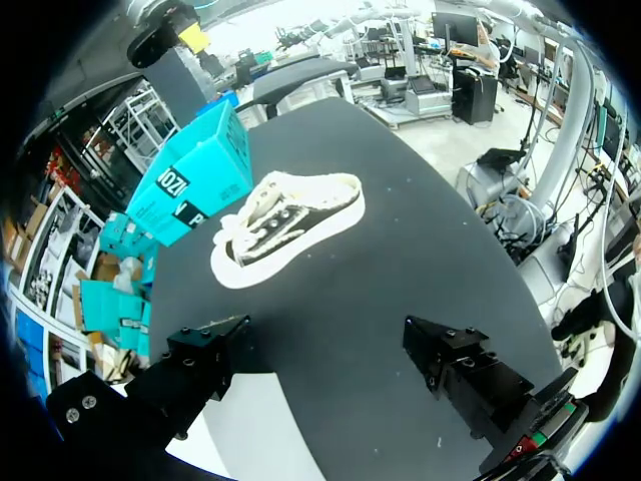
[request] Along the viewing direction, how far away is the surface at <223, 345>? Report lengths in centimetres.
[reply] Around 7.0 centimetres.
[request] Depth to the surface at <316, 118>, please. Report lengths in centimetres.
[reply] Around 55.7 centimetres.
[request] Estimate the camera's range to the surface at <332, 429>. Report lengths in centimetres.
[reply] Around 18.0 centimetres.
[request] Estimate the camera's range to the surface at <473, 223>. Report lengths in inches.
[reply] Around 10.5 inches.
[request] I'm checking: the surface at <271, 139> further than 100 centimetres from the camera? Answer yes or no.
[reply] No.
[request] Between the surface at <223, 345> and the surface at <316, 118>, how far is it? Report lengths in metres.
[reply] Around 0.648 metres.
